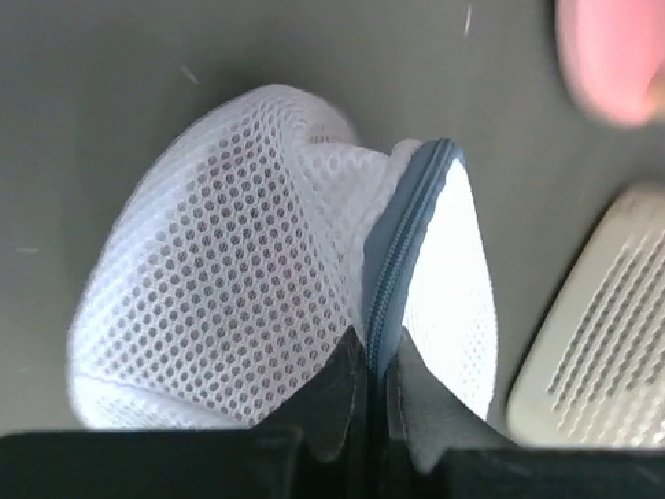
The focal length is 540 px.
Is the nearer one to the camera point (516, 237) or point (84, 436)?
point (84, 436)

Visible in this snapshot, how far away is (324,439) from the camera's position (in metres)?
0.072

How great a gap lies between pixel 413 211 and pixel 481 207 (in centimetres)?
23.2

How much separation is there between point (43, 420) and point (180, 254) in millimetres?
120

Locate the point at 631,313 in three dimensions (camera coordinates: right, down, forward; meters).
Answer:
(0.215, 0.046, 0.367)

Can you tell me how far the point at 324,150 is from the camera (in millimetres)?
174

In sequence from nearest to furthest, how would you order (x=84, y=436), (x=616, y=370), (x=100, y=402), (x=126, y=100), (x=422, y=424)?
(x=84, y=436), (x=422, y=424), (x=100, y=402), (x=126, y=100), (x=616, y=370)

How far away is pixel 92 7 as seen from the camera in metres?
0.199

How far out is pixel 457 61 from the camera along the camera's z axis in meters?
0.293

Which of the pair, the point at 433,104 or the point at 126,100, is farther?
the point at 433,104

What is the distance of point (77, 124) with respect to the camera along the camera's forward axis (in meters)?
0.208

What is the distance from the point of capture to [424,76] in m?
0.286

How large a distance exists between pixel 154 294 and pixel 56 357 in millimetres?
87

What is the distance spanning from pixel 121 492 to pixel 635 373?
0.397 m

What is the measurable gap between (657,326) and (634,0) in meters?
0.213

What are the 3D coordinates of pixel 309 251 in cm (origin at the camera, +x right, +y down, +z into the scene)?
(-0.7, 0.1, 17.4)

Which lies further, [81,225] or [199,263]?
[81,225]

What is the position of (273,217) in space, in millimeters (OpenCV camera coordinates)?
(-19, -10, 178)

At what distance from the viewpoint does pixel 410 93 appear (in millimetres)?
284

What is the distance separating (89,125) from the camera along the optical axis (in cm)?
21.1

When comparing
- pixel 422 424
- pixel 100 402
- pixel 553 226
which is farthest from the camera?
pixel 553 226

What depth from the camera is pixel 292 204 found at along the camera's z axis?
177 mm

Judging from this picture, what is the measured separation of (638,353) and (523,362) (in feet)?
0.323
